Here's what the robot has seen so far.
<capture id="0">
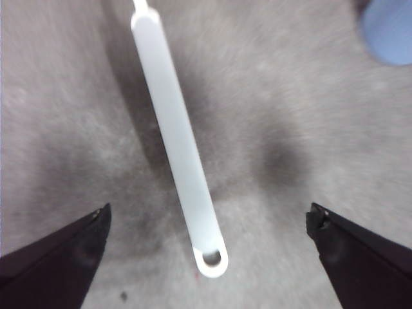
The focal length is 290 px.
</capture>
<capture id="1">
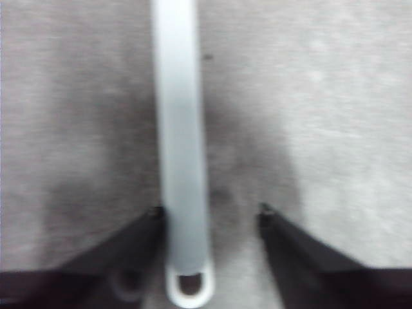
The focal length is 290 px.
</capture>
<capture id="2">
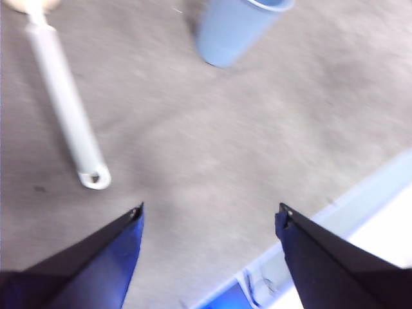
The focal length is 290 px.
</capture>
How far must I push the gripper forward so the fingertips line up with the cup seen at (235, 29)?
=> The cup seen at (235, 29): 234 millimetres.
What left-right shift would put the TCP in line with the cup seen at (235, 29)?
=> 27 millimetres to the right, approximately.
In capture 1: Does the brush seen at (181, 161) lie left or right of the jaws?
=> My answer: left.
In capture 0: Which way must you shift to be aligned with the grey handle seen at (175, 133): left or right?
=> Left.
